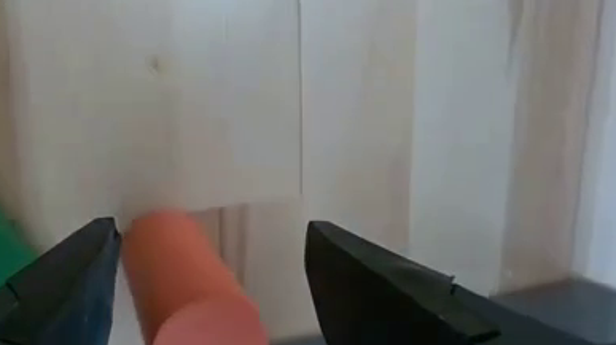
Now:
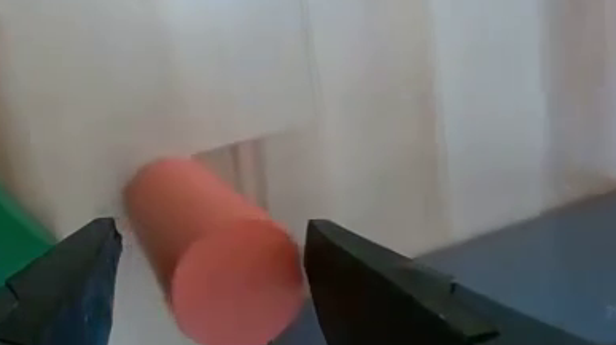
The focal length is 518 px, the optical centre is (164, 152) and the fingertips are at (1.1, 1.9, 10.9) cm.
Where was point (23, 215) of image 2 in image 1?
[28, 252]
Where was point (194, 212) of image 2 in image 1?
[181, 268]
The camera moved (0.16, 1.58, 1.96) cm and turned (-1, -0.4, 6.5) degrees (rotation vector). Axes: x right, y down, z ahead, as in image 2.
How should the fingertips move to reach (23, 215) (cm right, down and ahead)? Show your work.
Match in image 1: (28, 252)
Lens distortion: small
Without the rotation = (28, 252) rotated by (1, 0.4, -6.5) degrees = (44, 257)
Parallax in y = 257 - 215 = 42 px
Pixels from centre = 257 - 152 = 105 px
Depth = (focal length × move down - pixels from centre × move ahead) / parallax = (518 × 1.58 - 105 × 1.96) / 42 = (818.44 - 205.8) / 42 = 612.64 / 42 = 14.6 cm
Right of the camera = (x - centre x) × depth / focal length = (23 - 164) × 14.6 / 518 = -4.0 cm
Down from the camera = (y - centre y) × depth / focal length = (215 - 152) × 14.6 / 518 = 1.8 cm
From the fingertips = (right, down, depth) - fingertips = (-4.0, 1.8, 14.6) - (1.1, 1.9, 10.9) = (-5.1, -0.1, 3.7) cm
Is that point where the fingertips would close? no
